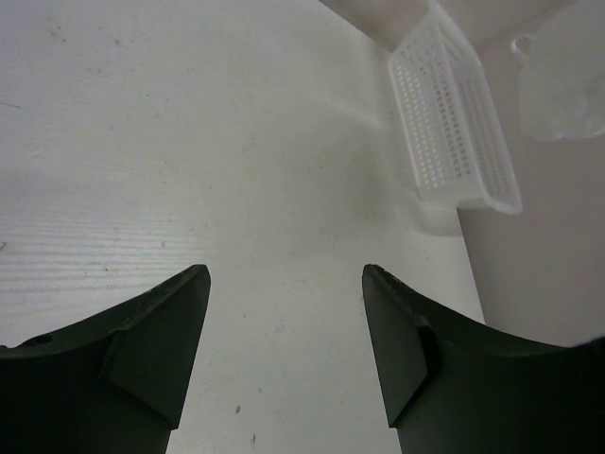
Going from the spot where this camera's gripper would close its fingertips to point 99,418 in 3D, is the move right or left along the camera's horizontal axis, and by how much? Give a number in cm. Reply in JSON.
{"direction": "left", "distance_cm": 3.3}

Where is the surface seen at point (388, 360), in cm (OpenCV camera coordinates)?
(2.7, 3.7, 10.7)

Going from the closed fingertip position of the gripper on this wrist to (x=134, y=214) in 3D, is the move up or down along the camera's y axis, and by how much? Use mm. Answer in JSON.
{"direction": "up", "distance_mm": 29}

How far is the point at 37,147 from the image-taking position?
8.80 inches

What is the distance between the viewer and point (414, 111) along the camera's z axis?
604 mm

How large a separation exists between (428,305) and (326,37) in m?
0.51

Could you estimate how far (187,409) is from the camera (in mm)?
250

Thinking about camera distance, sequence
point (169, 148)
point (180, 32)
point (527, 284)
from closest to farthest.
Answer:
point (169, 148), point (180, 32), point (527, 284)

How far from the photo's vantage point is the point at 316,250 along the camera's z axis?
386mm

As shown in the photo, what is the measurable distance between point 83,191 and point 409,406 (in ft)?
0.76

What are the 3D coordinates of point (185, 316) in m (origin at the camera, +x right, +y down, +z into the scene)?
(-0.036, 0.028, 0.122)

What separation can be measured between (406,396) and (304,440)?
0.26m

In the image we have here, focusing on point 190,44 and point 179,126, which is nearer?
point 179,126

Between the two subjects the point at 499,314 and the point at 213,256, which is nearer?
the point at 213,256

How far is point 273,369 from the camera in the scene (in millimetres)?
309

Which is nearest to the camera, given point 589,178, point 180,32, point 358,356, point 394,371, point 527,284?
point 394,371

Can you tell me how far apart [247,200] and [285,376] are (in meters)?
0.16

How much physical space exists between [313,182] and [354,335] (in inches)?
6.81

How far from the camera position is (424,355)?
0.08 m

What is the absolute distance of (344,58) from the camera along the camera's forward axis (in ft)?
1.76

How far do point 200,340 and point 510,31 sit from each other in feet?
2.63

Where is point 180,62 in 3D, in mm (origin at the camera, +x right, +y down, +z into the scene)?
(-100, -147, 318)

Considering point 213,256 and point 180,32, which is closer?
point 213,256

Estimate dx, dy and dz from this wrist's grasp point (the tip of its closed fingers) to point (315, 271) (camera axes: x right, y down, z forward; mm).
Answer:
(25, 24, 227)

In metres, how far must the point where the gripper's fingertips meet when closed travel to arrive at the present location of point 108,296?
0.14

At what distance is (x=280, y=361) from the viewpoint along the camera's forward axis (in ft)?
1.04

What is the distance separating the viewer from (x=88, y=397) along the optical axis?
6.6cm
